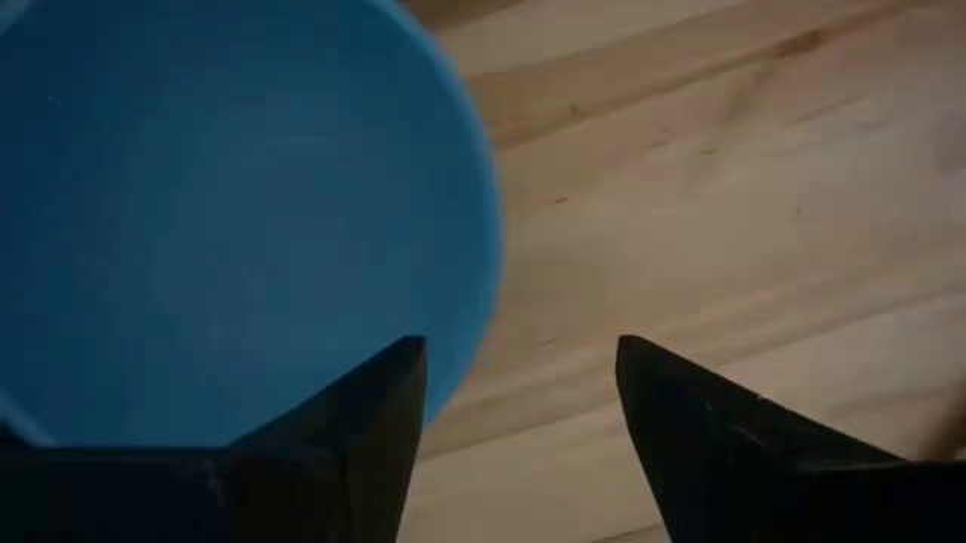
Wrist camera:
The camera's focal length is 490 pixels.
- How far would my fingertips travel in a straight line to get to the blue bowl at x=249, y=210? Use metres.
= 0.133
